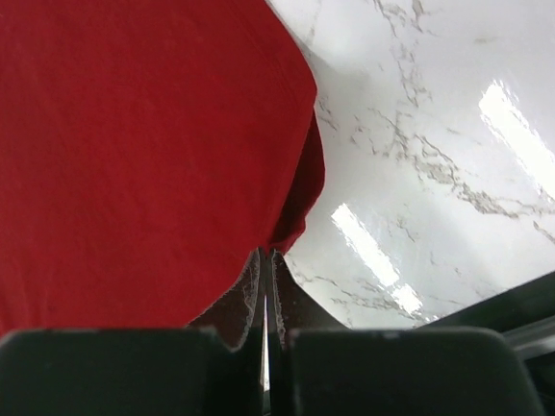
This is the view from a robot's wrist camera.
| farthest of the spot at <177, 113> and the spot at <521, 61> | the spot at <177, 113> |
| farthest of the spot at <41, 127> and the spot at <459, 8> | the spot at <41, 127> |
| farthest of the spot at <494, 137> and the spot at <218, 134> | the spot at <218, 134> |
| the spot at <354, 230> distance from the spot at <459, 8> | 14.6 centimeters |
| sensor-to-spot at <354, 230> distance | 26.7 centimeters |
